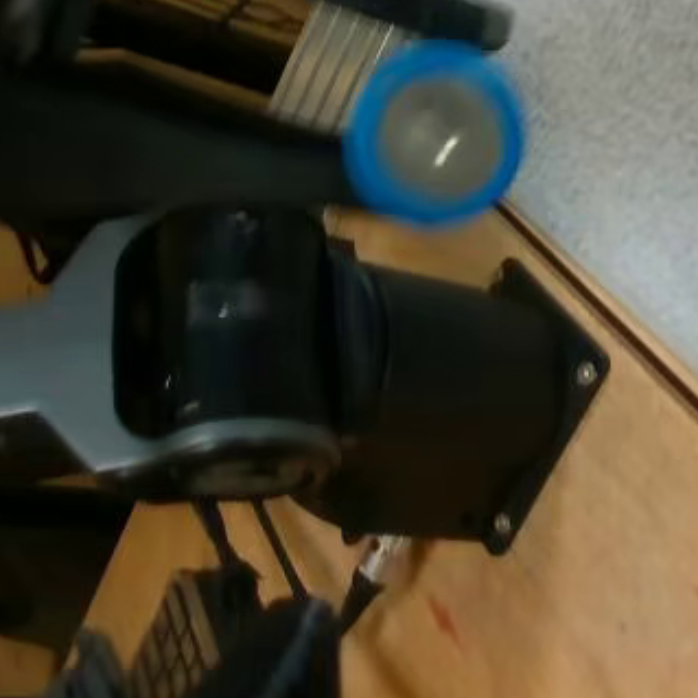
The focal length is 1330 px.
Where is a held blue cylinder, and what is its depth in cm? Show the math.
Position in the image: (434, 132)
Edges: (432, 42), (432, 224)
Apparent span = 224 − 42 = 182 px
Real span ≈ 2.5 cm
Depth = focal length × real span ÷ apparent span = 1330 × 2.5 ÷ 182 = 18.3 cm
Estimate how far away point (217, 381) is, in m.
0.41
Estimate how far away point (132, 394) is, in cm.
42.9
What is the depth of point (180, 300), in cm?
42.9
